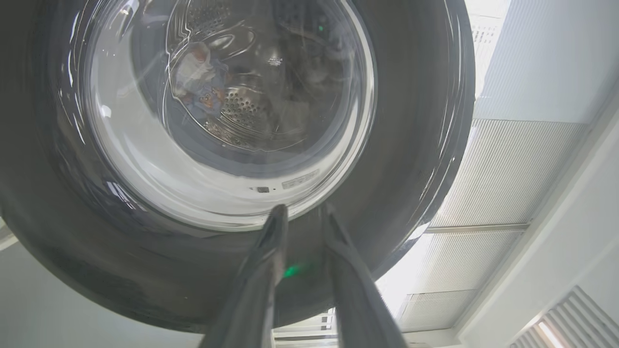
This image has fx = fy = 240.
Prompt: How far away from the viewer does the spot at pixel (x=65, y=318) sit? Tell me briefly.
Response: The distance between the lens and the spot at pixel (x=65, y=318) is 18.8 inches.

